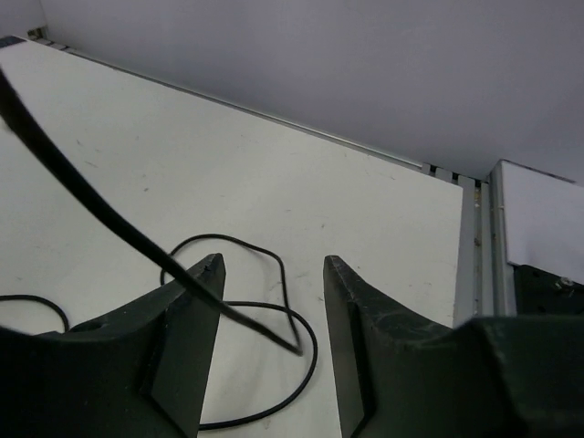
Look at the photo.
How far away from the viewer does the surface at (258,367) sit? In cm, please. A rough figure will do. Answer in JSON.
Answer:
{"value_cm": 24}
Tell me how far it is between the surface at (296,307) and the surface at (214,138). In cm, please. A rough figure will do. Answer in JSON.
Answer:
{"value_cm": 24}
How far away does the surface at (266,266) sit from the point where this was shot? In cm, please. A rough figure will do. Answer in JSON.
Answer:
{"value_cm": 30}
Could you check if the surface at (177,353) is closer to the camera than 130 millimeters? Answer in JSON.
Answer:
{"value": true}
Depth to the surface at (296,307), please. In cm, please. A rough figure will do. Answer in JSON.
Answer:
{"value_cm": 28}
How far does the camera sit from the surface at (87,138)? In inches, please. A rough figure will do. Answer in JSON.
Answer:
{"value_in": 15}
